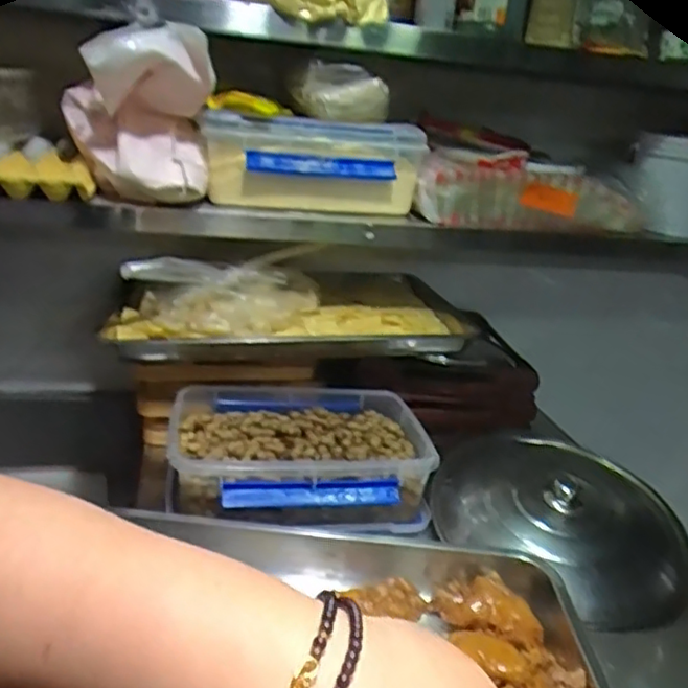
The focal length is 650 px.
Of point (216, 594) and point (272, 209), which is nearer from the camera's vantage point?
point (216, 594)

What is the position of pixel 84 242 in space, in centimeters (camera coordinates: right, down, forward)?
(-40.2, -15.8, 101.3)

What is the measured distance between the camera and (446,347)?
104.4 cm

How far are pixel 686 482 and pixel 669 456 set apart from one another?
0.289ft

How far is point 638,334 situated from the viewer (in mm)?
1618

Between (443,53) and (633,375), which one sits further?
(633,375)

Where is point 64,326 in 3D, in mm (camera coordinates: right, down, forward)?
(-513, -32, 1201)

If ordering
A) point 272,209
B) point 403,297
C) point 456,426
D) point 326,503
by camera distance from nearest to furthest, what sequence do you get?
point 326,503, point 272,209, point 456,426, point 403,297

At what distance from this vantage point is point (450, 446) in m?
1.10

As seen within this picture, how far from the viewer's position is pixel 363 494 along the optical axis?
2.830 feet

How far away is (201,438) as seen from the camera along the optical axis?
0.93m

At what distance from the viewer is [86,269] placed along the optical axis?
1.08 metres

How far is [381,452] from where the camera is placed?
93.6 cm

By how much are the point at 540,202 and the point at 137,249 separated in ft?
2.12

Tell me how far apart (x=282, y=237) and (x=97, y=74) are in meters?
0.37

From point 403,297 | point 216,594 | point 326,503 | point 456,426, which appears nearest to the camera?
point 216,594

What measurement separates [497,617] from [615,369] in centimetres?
110.0

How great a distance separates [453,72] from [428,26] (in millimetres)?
133

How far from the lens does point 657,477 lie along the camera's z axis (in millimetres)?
1762

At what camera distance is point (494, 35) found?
1.00m

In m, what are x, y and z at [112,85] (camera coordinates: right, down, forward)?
(-0.284, -0.318, 0.804)

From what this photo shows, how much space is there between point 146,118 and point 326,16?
0.27 m

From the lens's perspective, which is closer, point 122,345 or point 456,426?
point 122,345
